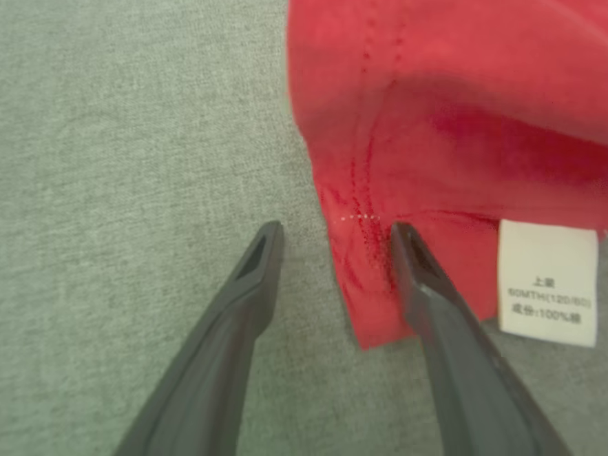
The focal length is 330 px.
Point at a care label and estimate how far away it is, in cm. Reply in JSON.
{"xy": [547, 275], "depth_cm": 9.3}
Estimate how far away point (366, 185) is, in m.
0.103
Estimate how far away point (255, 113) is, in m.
0.120
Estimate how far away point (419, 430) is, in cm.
8.7
